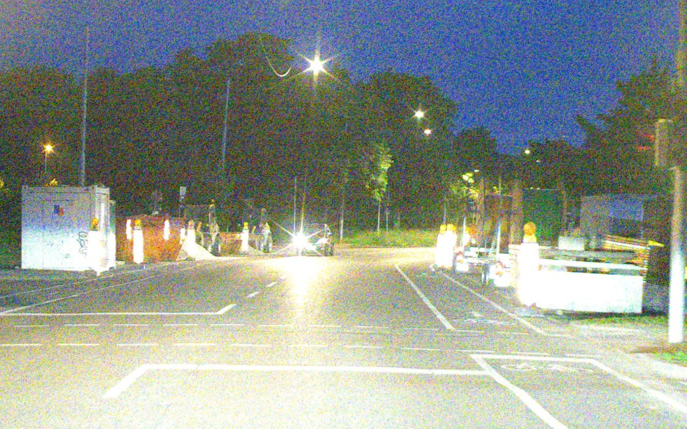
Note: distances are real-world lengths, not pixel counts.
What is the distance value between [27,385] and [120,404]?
179 centimetres

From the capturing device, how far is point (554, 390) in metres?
15.6

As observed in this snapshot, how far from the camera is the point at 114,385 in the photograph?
50.3 ft

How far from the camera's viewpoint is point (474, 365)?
18170 millimetres

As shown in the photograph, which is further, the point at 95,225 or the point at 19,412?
the point at 95,225

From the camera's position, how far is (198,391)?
14884 millimetres

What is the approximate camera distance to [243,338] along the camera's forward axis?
21.0 meters

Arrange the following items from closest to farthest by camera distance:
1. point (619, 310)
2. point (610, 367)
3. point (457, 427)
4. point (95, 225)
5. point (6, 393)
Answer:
1. point (457, 427)
2. point (6, 393)
3. point (610, 367)
4. point (619, 310)
5. point (95, 225)

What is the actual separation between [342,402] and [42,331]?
8623 mm

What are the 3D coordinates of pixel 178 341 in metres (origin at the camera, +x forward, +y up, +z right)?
(20.24, -1.43, -1.87)

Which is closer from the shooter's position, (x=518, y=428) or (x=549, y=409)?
(x=518, y=428)

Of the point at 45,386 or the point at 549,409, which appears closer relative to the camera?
the point at 549,409

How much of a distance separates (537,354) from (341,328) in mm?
3757

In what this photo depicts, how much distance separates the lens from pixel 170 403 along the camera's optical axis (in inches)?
551

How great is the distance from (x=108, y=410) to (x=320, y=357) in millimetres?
5615

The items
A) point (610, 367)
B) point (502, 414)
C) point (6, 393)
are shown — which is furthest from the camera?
point (610, 367)

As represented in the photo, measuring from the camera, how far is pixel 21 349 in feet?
63.8

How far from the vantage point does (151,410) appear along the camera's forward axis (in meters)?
13.4

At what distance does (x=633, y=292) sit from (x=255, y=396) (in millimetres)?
19101

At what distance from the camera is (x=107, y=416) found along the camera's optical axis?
42.7 feet

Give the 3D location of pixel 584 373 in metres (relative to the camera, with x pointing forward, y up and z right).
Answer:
(17.79, -1.58, 2.40)

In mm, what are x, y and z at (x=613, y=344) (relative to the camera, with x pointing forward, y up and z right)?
(22357, -1619, 3395)

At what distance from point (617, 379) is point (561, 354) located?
3.09 m
